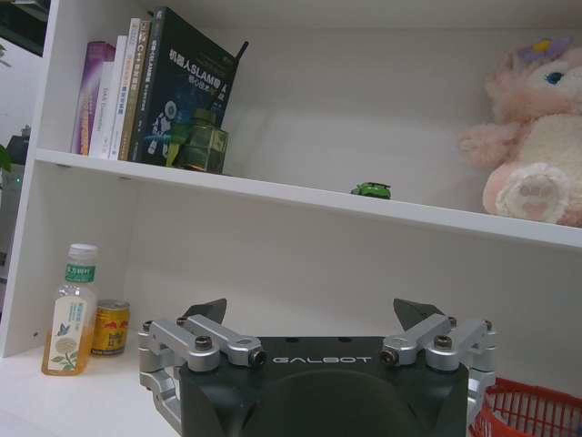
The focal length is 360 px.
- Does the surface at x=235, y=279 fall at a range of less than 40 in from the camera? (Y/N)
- Y.
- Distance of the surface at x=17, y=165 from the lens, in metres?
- 2.399 m.
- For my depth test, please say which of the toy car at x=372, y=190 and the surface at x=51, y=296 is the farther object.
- The surface at x=51, y=296.
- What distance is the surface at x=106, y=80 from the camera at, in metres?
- 0.604 m.
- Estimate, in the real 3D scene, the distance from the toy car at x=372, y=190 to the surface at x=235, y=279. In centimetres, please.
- 37.7 cm.
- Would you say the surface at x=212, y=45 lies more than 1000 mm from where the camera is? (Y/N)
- N.
